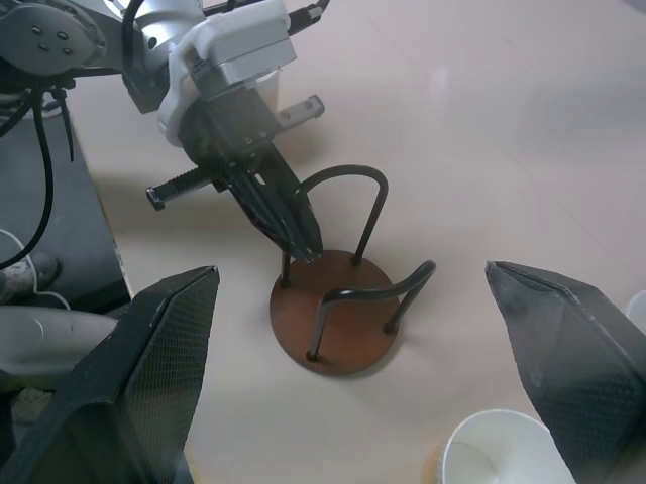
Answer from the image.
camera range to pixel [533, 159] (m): 0.426
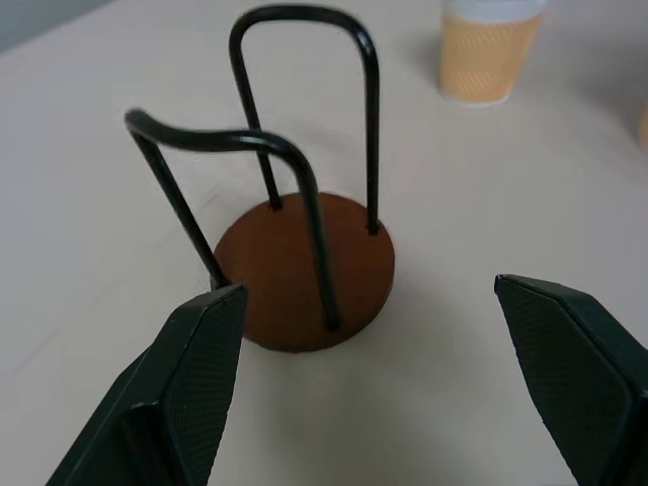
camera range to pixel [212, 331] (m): 0.079
